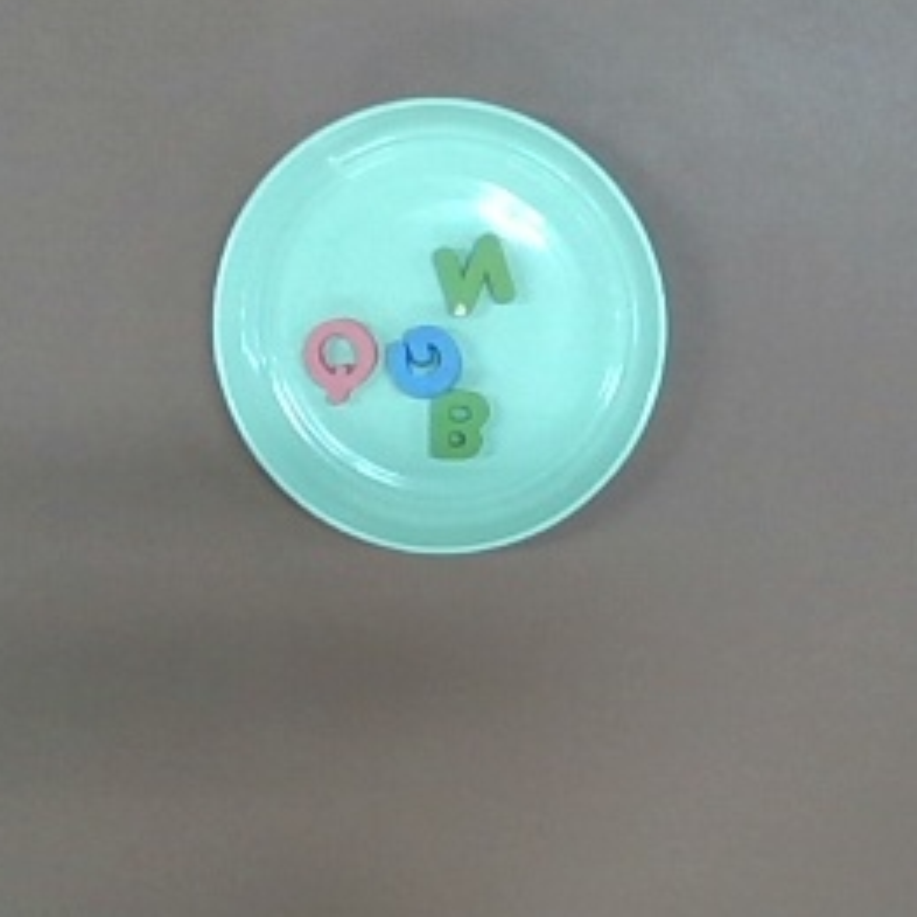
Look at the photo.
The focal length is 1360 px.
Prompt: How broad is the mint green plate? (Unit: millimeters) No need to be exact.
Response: 200mm

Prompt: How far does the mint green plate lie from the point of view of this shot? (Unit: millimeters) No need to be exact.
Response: 615mm

